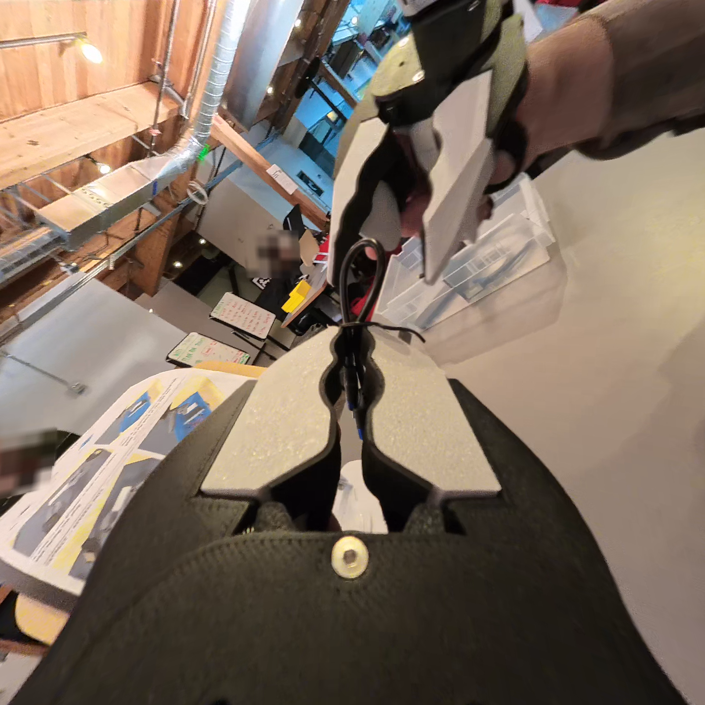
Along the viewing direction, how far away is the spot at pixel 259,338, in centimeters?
169.4 cm.
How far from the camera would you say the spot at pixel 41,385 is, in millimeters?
3357 mm.
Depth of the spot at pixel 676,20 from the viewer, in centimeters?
16.6 cm.
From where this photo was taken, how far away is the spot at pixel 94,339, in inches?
150.3 in.
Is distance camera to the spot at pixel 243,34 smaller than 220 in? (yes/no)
Yes.
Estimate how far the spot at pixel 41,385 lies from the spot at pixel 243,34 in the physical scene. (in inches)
179.7 in.
